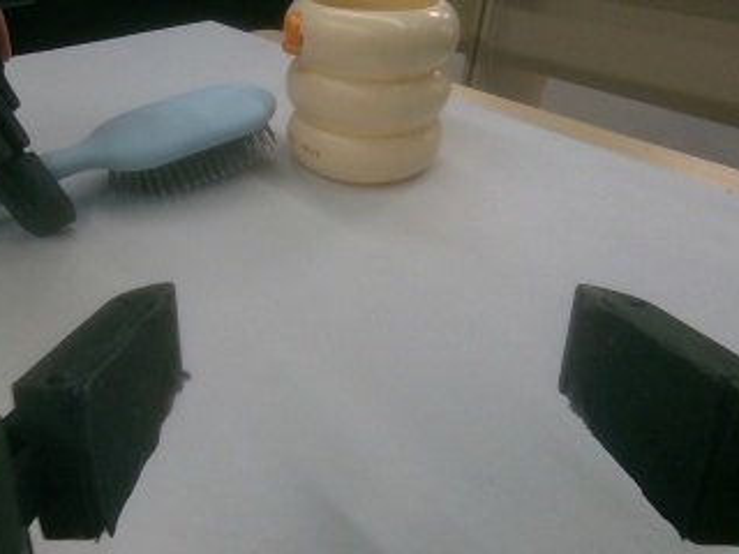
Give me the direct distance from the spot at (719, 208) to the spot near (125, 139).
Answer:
roughly 36.3 cm
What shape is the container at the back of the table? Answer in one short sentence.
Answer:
It is round, with bulging rings stacked on top of each other.
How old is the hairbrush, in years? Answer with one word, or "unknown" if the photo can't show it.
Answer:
unknown
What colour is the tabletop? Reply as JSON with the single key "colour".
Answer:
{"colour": "white"}
